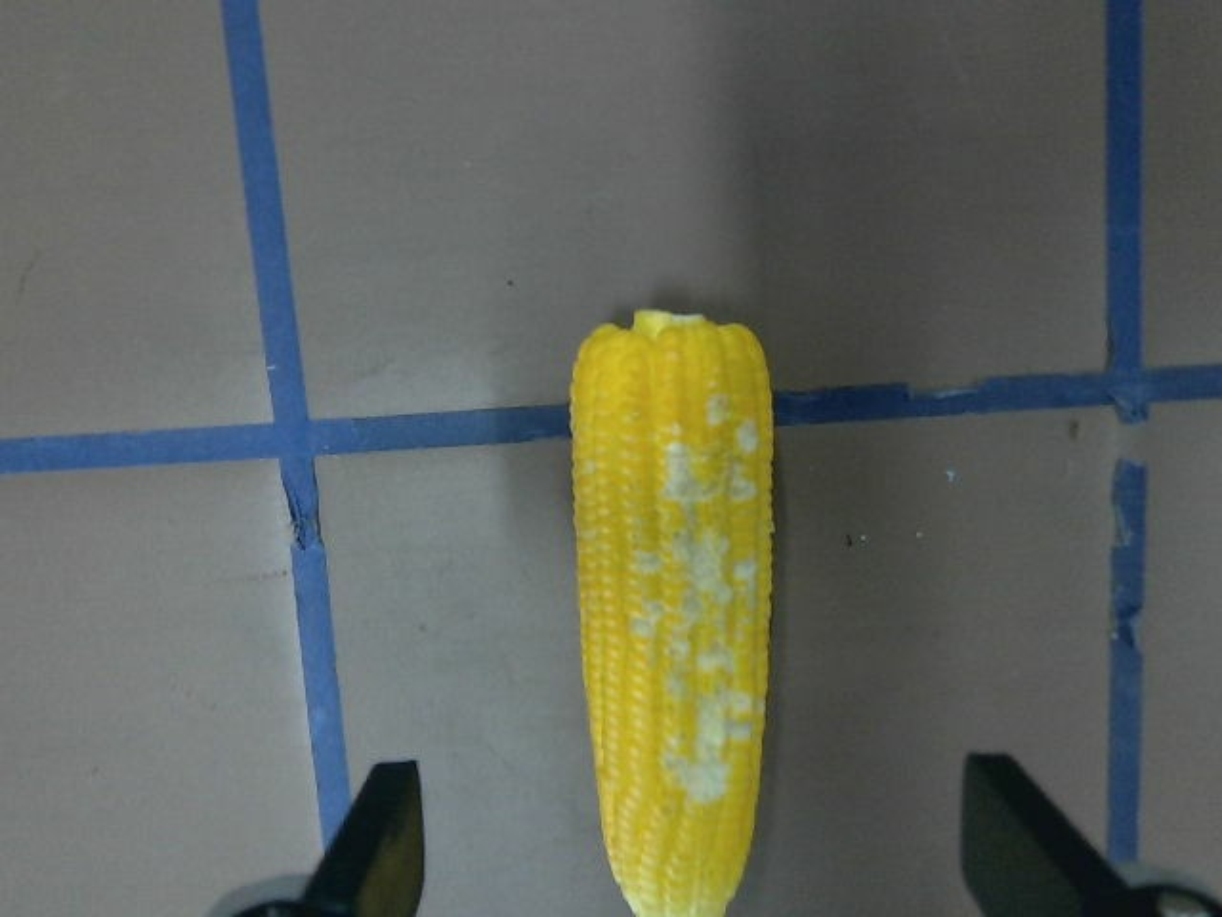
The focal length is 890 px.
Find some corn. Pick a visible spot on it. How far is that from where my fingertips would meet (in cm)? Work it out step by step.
Where the fingertips would meet: at (684, 779), depth ~ 16.0 cm
Corn: at (673, 396), depth ~ 20.4 cm
Ahead = object depth - fingertip depth = 20.4 - 16.0 = 4.4 cm
Right of the fingertips ~ 0.1 cm
Down from the fingertips ~ -7.3 cm
Total distance = sqrt(ahead**2 + right**2 + down**2) = sqrt(4.4**2 + 0.1**2 + (-7.3)**2) = 8.5 cm
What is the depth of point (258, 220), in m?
0.241
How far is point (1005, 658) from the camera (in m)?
0.261
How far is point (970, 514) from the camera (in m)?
0.255
